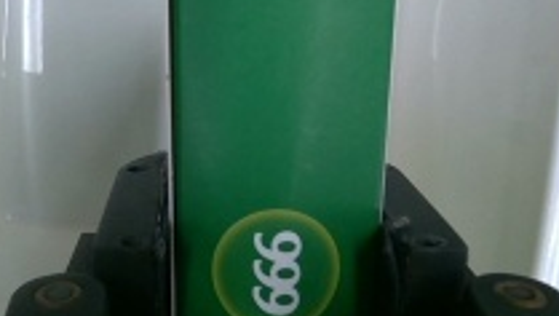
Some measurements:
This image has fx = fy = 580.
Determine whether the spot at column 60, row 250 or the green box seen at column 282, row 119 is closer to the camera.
the green box seen at column 282, row 119
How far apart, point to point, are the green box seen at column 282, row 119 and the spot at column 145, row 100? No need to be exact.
18 centimeters
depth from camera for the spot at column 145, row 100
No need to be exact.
25 centimeters
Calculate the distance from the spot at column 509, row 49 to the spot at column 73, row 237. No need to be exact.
18 centimeters
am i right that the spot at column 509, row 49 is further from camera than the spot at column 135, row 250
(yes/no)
yes
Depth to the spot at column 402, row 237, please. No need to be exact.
8 centimeters
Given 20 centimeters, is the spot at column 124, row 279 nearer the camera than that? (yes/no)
yes
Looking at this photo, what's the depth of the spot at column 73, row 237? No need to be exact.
24 centimeters
